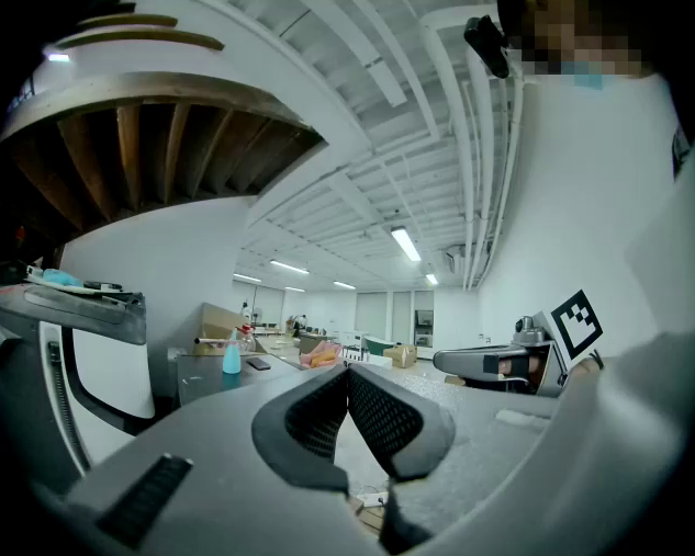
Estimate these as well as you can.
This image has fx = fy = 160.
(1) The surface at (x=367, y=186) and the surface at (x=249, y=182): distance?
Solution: Roughly 1.35 metres.
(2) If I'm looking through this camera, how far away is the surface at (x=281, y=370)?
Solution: Roughly 0.77 metres from the viewpoint.
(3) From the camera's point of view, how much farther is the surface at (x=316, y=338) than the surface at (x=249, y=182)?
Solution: 3.42 metres, approximately.
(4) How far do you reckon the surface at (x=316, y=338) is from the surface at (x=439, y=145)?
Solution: Around 5.20 metres, point to point.
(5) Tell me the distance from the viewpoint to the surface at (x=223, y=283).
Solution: It's 1.69 metres away.
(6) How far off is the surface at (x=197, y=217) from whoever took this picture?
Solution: 1.31 metres or so.
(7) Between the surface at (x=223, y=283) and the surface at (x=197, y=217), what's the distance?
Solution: Looks like 0.81 metres.
